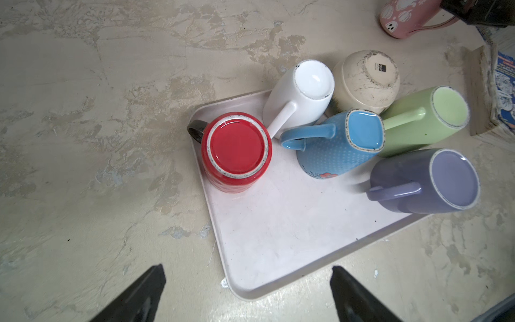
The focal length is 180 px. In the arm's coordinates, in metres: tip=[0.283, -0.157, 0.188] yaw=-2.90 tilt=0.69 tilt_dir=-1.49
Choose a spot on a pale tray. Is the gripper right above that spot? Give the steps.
Pale tray: at (279, 236)
Where the gripper would land: (234, 220)
Error right in the image ≈ 0.065 m
Error up in the image ≈ -0.023 m
Image right, in the arm's axes = (cos(yaw), sin(yaw)) = (cos(-2.90), sin(-2.90)) = (-0.971, -0.239)
Image up, in the arm's axes = (-sin(yaw), cos(yaw)) = (0.239, -0.971)
Move = error right × image right + error up × image up = 0.065 × (-0.971, -0.239) + (-0.023) × (0.239, -0.971) = (-0.069, 0.007) m
Goal = tip + move = (0.283, -0.157) + (-0.069, 0.007) = (0.214, -0.150) m
Length of the move = √((-0.069)² + 0.007²) = 0.069 m
Lined up (within 0.02 m)? 0.069 ≥ 0.02, so no
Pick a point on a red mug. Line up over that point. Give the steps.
Red mug: at (236, 152)
Where the gripper would land: (234, 220)
Error right in the image ≈ -0.002 m
Error up in the image ≈ 0.074 m
Image right, in the arm's axes = (cos(yaw), sin(yaw)) = (cos(-2.90), sin(-2.90)) = (-0.971, -0.239)
Image up, in the arm's axes = (-sin(yaw), cos(yaw)) = (0.239, -0.971)
Move = error right × image right + error up × image up = -0.002 × (-0.971, -0.239) + 0.074 × (0.239, -0.971) = (0.020, -0.071) m
Goal = tip + move = (0.283, -0.157) + (0.020, -0.071) = (0.303, -0.228) m
Length of the move = √(0.020² + (-0.071)²) = 0.074 m
Lined up before the move (within 0.02 m)? 0.074 ≥ 0.02, so no
